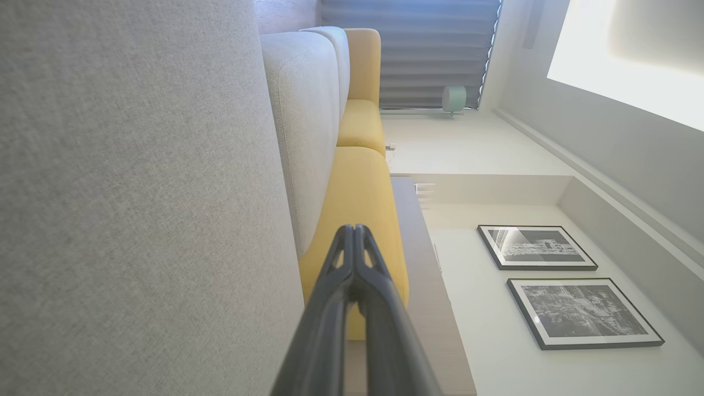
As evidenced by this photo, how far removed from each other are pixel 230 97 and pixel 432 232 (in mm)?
1814

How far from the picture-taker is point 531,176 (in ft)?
6.802

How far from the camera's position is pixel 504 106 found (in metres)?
3.425

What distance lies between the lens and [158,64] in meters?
0.162

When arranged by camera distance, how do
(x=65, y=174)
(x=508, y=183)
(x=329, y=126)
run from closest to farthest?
(x=65, y=174)
(x=329, y=126)
(x=508, y=183)

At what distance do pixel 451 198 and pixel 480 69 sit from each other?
224.4cm

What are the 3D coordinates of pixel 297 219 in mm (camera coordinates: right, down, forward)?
(-146, 26, 731)

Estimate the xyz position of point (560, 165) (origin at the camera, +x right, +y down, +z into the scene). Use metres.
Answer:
(1.741, -0.369, 2.192)

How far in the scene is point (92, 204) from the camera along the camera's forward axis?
0.411ft

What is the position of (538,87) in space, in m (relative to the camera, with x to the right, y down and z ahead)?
(1.977, -1.301, 2.773)

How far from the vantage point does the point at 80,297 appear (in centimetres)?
12.1

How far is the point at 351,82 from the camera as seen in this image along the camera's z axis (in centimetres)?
267.2

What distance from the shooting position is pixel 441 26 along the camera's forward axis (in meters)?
3.144

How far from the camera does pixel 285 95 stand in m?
0.574

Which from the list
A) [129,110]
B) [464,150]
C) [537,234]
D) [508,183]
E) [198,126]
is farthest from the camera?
[464,150]

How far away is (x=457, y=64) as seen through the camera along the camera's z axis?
3375mm

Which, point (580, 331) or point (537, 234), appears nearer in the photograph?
point (580, 331)

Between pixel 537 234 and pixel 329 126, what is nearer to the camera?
pixel 329 126

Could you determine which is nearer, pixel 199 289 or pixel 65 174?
pixel 65 174

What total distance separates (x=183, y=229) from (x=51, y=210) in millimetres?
82

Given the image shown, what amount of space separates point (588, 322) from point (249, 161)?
1.725 m

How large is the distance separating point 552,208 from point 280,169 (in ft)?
8.097

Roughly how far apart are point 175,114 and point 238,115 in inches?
3.79
